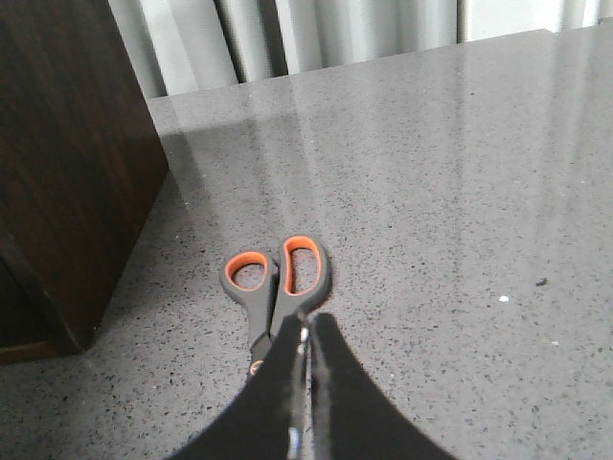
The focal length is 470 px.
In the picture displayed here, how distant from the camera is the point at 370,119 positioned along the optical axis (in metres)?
0.531

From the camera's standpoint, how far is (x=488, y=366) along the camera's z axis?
0.806 feet

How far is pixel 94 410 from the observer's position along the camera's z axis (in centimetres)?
26.5

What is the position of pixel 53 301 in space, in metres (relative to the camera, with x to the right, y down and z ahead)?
(-0.151, 0.048, 0.278)

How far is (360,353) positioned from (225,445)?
0.694 feet

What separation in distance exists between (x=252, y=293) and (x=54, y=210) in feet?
0.431

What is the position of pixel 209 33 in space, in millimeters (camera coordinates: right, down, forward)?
(-146, -271, 685)

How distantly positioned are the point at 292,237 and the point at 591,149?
266 mm

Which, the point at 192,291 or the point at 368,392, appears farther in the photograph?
the point at 192,291

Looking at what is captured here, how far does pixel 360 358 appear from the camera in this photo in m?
0.263

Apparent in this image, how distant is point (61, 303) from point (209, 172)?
0.230 m

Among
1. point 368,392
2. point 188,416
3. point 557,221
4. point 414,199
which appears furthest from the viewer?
point 414,199

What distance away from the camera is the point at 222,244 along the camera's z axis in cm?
37.8

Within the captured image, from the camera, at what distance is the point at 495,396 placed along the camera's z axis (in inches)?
9.11

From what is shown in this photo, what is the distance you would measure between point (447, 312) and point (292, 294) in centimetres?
9.5

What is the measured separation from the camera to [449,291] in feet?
0.962

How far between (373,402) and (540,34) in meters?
0.724

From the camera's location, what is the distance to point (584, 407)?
219 millimetres

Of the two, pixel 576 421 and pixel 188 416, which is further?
pixel 188 416

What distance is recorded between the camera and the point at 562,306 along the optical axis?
0.885ft

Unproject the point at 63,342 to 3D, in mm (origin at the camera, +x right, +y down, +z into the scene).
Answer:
(-154, 77, 296)

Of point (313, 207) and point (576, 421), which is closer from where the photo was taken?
point (576, 421)

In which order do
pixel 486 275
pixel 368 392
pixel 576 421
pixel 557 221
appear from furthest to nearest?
pixel 557 221
pixel 486 275
pixel 576 421
pixel 368 392
